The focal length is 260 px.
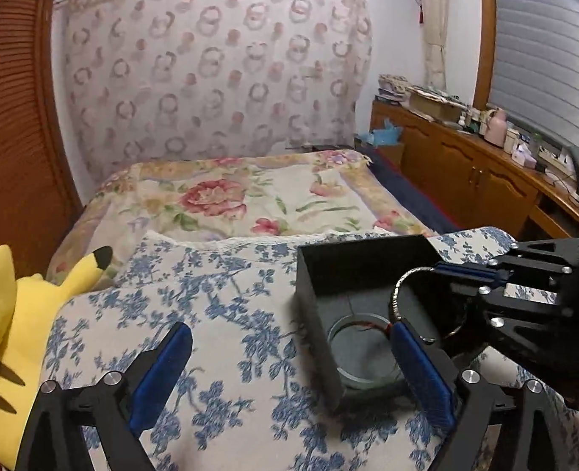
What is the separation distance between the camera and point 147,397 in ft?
0.208

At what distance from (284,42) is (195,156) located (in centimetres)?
108.0

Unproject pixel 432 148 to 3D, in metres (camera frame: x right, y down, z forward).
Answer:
(0.922, -0.578, 1.448)

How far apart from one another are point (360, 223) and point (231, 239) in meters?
0.417

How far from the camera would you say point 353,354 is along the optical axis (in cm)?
19.4

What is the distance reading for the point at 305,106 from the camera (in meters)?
1.823

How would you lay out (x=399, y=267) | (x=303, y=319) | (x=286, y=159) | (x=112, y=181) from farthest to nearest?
1. (x=286, y=159)
2. (x=112, y=181)
3. (x=399, y=267)
4. (x=303, y=319)

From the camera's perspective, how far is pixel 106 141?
1.503 m

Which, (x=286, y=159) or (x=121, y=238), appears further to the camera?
(x=286, y=159)

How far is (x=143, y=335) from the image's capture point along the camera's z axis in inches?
7.79

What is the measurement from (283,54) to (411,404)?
2005 mm

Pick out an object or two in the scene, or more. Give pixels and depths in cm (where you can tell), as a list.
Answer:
- cloth (228, 344): 20.1 cm
- plush toy (8, 322)
- cabinet (474, 170): 116.2 cm
- bed (249, 200): 94.4 cm
- curtain (216, 68): 148.9 cm

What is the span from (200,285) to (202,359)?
82 mm

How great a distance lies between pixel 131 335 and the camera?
196 millimetres

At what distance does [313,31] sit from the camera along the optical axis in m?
1.469

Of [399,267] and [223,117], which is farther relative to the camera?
[223,117]

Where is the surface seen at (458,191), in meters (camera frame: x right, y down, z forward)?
(1.007, -0.278, 1.305)

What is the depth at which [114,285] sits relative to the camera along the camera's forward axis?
1.665ft
